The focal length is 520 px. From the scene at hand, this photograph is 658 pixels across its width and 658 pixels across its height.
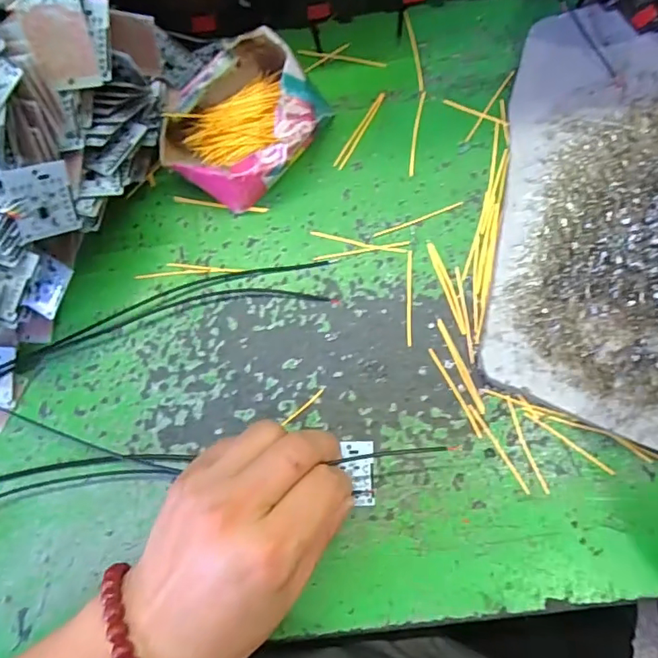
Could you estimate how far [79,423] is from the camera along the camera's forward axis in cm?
27.5

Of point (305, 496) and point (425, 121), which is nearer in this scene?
point (305, 496)

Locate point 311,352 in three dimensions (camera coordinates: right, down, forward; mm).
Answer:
(-9, 12, 280)

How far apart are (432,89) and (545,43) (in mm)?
65

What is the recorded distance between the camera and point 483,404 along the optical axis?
27.2 centimetres

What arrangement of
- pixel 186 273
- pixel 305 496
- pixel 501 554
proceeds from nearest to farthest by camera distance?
pixel 305 496 → pixel 501 554 → pixel 186 273

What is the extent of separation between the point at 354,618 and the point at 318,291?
6.58 inches

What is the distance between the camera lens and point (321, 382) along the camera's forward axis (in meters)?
0.278

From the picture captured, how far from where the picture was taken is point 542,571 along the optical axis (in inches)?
10.18

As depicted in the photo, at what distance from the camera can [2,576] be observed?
0.265m

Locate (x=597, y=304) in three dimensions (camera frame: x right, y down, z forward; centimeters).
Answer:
(13.7, -1.3, 26.6)

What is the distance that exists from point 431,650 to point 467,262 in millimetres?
220

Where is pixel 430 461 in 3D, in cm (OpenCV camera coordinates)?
(5.2, 6.8, 27.0)

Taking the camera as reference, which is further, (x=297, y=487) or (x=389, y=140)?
(x=389, y=140)

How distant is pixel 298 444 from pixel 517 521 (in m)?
0.125

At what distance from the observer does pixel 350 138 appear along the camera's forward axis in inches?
11.84

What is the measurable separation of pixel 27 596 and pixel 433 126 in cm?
33.2

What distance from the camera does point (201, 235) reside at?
293 mm

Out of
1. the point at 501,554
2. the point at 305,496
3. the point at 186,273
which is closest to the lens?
the point at 305,496

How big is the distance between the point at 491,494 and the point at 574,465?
0.045 meters

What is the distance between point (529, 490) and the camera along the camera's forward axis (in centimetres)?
26.5

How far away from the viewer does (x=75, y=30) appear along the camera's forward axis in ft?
0.725
